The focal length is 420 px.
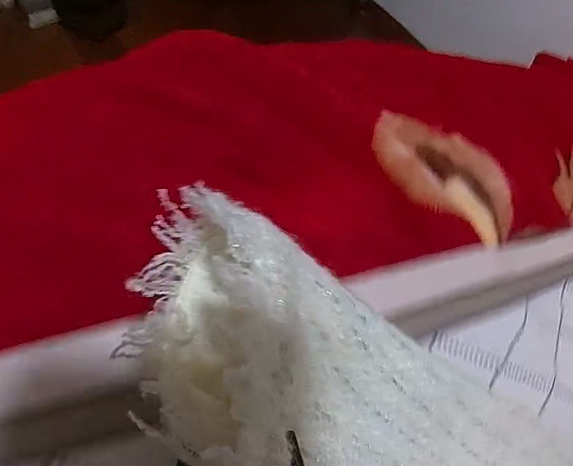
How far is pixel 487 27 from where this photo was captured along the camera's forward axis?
114.0 cm

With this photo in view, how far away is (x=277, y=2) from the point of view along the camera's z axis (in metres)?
1.230

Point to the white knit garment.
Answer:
(301,362)

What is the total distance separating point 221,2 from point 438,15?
0.742 meters

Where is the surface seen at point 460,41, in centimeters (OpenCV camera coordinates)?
(61.2, -70.2, 125.1)

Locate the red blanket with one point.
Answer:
[98, 160]

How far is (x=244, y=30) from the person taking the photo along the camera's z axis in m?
1.077

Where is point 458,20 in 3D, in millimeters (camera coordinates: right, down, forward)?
(602, -774, 1222)

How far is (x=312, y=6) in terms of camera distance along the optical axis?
1.291m

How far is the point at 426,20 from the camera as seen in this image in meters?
1.325

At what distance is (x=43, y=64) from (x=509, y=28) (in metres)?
1.332

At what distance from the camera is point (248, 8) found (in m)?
1.154

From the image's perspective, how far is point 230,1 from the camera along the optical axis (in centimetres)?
114.6

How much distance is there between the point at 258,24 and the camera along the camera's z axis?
3.666ft
